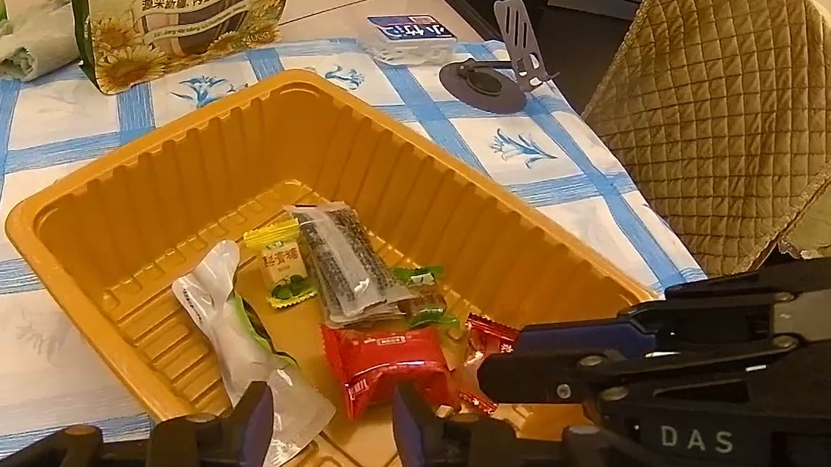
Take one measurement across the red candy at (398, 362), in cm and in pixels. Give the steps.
True span ≈ 5.4 cm
Opposite edges: (333, 373), (443, 356)
Span in pixels = √((443 − 333)² + (373 − 356)²) = 111 px
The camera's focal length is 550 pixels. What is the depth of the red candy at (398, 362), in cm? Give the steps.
Distance = focal length × true span / span in pixels = 550 × 5.4 / 111 = 26.8 cm
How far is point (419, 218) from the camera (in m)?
0.324
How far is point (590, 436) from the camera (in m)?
0.088
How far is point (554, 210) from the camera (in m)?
0.391
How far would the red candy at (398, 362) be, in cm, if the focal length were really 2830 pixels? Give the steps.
Distance = focal length × true span / span in pixels = 2830 × 5.4 / 111 = 137.7 cm
